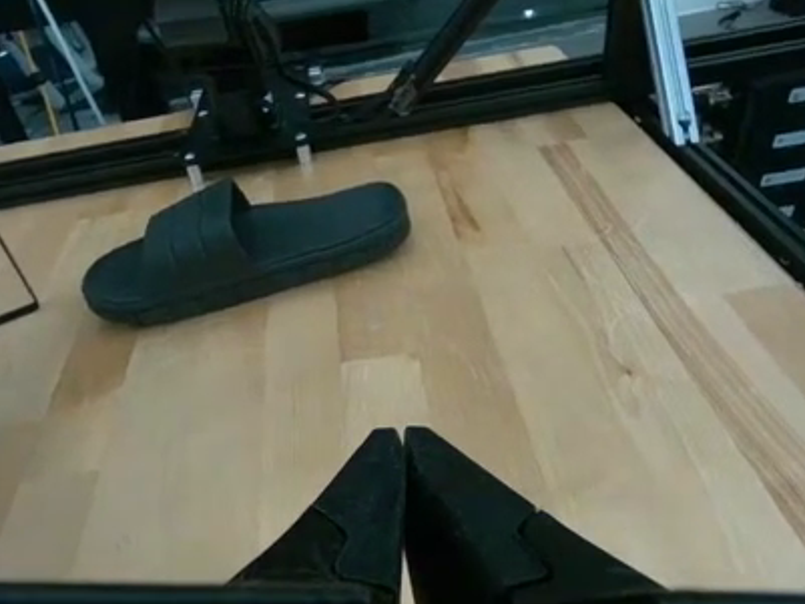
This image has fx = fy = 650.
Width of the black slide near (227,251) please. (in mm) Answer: 83
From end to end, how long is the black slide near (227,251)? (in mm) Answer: 236
